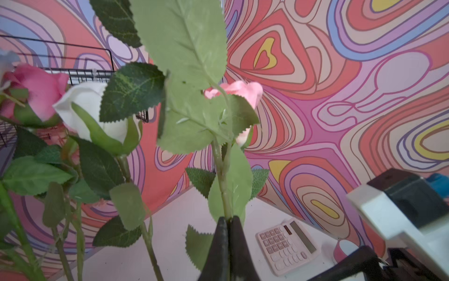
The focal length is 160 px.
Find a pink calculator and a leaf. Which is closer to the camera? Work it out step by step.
Pink calculator: pixel (290, 249), depth ≈ 45.6 cm
Leaf: pixel (113, 235), depth ≈ 12.8 cm
Comparison: 12.8 < 45.6
Closer to the camera: leaf
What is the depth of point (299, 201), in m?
0.63
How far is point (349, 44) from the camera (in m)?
0.42
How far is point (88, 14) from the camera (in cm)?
36.8
